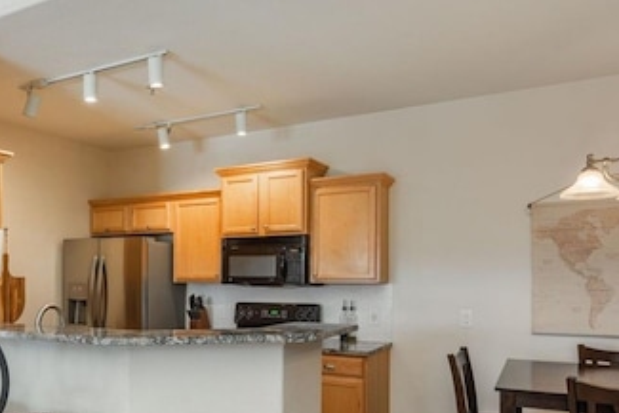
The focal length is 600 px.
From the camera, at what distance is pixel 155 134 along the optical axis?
5.39 m

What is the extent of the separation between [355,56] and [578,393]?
7.22 feet

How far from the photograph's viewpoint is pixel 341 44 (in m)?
3.61

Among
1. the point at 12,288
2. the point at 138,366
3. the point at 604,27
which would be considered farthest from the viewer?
the point at 12,288

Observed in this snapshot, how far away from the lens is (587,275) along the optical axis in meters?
4.40

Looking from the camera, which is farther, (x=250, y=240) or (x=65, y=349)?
(x=250, y=240)

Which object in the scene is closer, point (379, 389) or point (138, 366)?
point (138, 366)

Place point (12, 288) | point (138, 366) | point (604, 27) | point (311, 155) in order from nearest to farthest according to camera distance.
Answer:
point (138, 366) < point (604, 27) < point (12, 288) < point (311, 155)

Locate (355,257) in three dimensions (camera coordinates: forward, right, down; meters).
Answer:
(4.72, 0.32, 0.41)

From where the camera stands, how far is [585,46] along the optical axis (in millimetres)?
3916

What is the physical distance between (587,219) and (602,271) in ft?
1.16

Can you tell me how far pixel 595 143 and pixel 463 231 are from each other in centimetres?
98

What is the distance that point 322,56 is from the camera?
148 inches

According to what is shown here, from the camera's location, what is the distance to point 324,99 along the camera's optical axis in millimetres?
4616

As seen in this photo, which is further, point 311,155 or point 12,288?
point 311,155

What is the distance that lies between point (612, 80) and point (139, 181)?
392cm

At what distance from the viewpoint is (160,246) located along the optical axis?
5.30m

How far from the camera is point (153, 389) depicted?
238 centimetres

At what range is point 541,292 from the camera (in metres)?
4.47

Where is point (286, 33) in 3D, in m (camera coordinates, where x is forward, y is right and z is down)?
(3.40, -0.15, -0.93)

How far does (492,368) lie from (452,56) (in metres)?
2.21

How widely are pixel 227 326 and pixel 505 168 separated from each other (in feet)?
8.50

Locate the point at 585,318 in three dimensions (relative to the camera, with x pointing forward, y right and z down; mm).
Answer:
(4375, 1799, 778)
